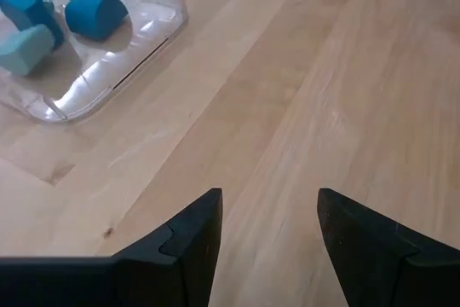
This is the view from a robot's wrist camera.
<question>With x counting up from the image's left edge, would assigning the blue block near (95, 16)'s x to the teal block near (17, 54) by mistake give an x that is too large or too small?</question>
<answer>Too large</answer>
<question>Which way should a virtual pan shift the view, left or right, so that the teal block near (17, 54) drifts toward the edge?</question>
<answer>Right</answer>
